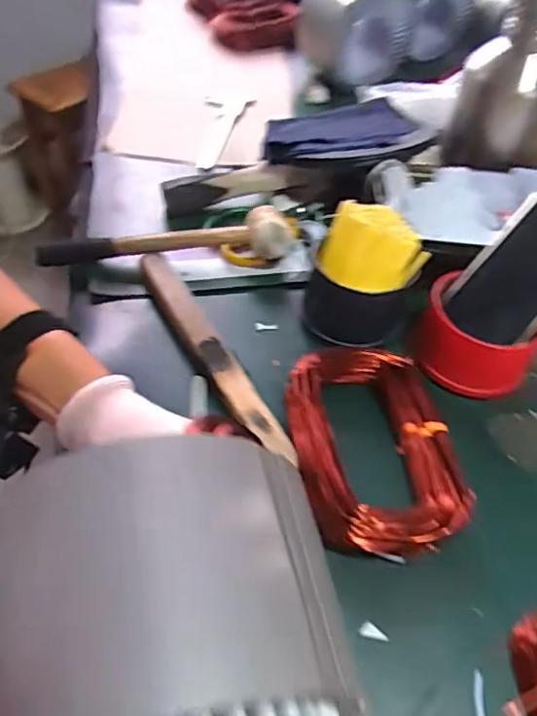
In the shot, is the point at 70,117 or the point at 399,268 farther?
the point at 70,117

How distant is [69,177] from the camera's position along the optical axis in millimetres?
1829

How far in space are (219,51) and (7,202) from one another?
101.5 centimetres

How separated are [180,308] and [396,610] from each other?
1.037 ft

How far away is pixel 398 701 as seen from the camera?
361 mm

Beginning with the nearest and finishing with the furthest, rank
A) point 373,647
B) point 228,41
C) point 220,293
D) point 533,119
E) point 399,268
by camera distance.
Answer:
point 373,647 < point 399,268 < point 220,293 < point 533,119 < point 228,41

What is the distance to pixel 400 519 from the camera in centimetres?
40.9

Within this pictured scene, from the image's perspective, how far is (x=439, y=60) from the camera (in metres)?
1.049

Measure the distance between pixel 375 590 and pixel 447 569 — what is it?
0.188 feet

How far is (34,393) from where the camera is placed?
356 millimetres

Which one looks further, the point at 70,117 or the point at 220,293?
the point at 70,117

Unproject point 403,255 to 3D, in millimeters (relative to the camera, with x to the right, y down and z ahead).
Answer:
(122, -93, 526)

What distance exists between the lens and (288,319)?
58.6cm

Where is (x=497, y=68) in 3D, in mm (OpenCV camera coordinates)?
(258, -326, 658)

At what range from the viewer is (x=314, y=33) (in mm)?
960

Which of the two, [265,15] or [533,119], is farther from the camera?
[265,15]

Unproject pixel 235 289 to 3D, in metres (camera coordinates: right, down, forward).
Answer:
(-0.034, -0.071, 0.599)

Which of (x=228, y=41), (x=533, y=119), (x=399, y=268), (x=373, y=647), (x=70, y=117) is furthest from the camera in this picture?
(x=70, y=117)

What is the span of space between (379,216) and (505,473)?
254 millimetres

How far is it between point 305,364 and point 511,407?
19.3 cm

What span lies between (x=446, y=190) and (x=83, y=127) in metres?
1.323

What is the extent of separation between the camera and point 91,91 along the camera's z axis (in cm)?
146.8

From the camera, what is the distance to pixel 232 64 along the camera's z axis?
105.7 centimetres
